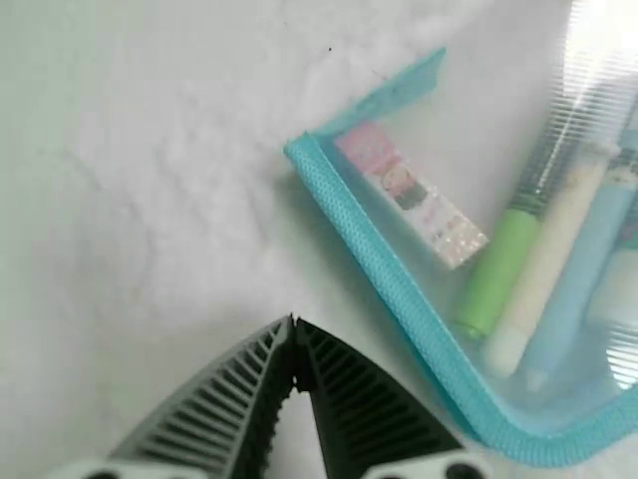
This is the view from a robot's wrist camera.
Checking pixel (244, 165) against pixel (378, 351), the farther from the camera turns out to be pixel (244, 165).
Checking pixel (49, 100) against pixel (225, 289), the farther from the camera turns out to be pixel (49, 100).
Relative to the camera, pixel (93, 342) sits at a depth of 18.6 centimeters.
The estimated depth of pixel (225, 225) from the camera is 19.1 centimeters.
Pixel (242, 211) sits 19.2 centimeters from the camera.
Measured point to point, pixel (378, 351) and pixel (49, 100) are 20.3 centimeters apart.
